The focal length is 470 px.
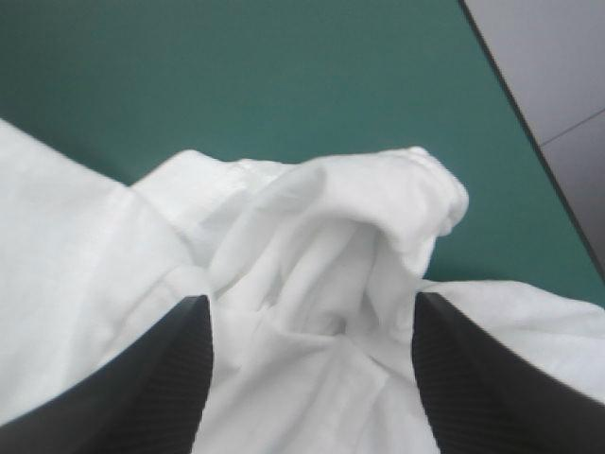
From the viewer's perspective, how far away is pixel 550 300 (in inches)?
8.10

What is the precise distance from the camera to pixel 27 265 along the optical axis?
8.18 inches

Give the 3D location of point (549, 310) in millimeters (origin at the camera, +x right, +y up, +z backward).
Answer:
(108, -46, -206)

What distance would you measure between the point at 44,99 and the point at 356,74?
0.141 metres

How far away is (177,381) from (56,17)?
0.613 ft

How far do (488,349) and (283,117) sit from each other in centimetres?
14.6

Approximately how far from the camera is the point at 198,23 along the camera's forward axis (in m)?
0.210

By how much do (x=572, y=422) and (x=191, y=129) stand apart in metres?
0.182

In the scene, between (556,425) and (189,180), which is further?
(189,180)

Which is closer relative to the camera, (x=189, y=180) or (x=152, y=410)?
(x=152, y=410)

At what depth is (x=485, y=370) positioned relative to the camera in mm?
82

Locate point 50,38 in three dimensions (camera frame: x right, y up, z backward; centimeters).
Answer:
(-11.2, 7.5, -21.1)

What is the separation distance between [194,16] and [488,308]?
0.183 metres

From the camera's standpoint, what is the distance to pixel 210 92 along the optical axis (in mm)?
211

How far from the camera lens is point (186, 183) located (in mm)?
211

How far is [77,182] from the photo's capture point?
0.211 m

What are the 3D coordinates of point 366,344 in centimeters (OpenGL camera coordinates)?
(2.9, -6.2, -20.7)

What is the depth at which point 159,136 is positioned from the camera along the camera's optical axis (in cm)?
21.2

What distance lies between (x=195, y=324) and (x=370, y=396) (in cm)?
12.5

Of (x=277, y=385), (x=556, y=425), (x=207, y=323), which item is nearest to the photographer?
(x=556, y=425)

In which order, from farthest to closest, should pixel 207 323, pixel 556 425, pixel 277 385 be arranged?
pixel 277 385
pixel 207 323
pixel 556 425

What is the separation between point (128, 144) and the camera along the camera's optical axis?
0.696ft

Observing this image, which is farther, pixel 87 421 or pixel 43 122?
pixel 43 122
